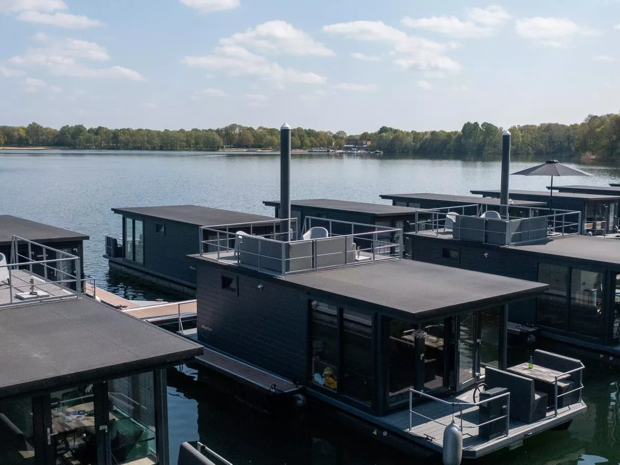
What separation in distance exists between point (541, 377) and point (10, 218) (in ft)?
73.4

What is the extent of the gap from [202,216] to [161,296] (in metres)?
3.81

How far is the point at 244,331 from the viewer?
55.3 feet

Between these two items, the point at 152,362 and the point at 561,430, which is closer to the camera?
the point at 152,362

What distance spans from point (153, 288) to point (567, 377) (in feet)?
59.4

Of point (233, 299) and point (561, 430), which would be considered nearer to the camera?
point (561, 430)

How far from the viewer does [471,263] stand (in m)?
21.9

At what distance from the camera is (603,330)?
18300mm

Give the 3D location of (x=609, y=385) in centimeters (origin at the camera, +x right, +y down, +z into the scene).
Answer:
(762, 388, 1730)

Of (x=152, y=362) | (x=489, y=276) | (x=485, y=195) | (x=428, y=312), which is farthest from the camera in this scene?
(x=485, y=195)

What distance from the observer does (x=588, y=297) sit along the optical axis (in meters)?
18.8

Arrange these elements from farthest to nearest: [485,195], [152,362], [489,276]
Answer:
[485,195]
[489,276]
[152,362]

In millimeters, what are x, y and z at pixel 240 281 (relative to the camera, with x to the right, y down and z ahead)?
(-1726, 1225, 16871)

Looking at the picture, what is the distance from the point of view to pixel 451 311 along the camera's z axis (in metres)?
13.1

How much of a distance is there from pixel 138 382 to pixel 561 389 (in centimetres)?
842

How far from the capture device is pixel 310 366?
15.0 metres

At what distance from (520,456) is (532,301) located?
7.19 meters

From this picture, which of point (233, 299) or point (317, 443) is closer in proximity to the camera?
point (317, 443)

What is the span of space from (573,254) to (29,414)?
14.9 meters

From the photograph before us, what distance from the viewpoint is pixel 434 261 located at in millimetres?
23166

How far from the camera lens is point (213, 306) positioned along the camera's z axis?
17.9m

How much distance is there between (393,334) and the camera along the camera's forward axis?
13480mm

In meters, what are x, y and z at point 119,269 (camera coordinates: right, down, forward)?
(-8.68, 1.70, 30.90)
